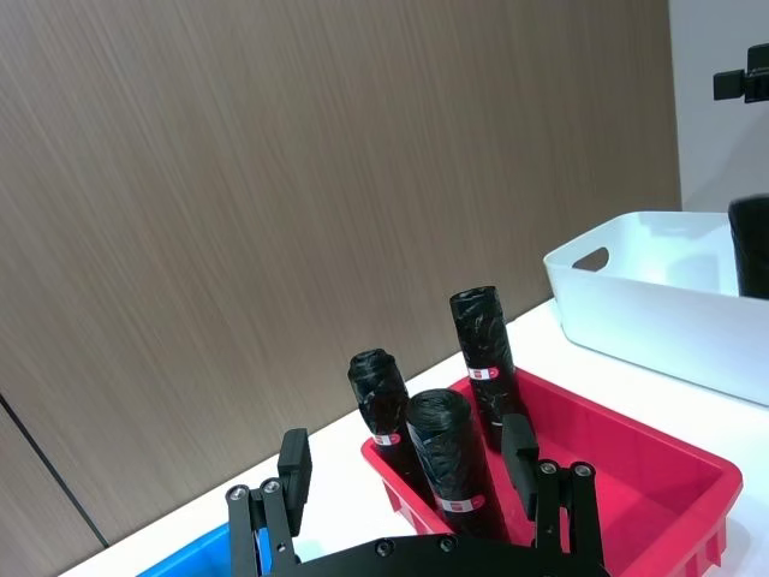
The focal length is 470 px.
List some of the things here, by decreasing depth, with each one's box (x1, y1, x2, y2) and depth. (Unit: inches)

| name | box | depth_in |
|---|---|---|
| white plastic bin | [544, 212, 769, 405] | 18.1 |
| black plastic bag roll | [449, 286, 527, 452] | 16.8 |
| black plastic bag roll | [348, 349, 434, 506] | 15.0 |
| red plastic bin | [362, 370, 743, 577] | 13.9 |
| black plastic bag roll | [407, 389, 507, 540] | 11.6 |

